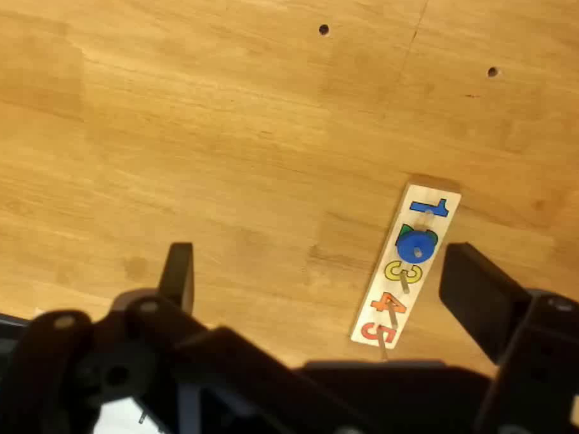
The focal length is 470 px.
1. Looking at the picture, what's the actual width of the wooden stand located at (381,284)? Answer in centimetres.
about 5.7 cm
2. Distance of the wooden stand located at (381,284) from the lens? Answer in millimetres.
about 537 mm
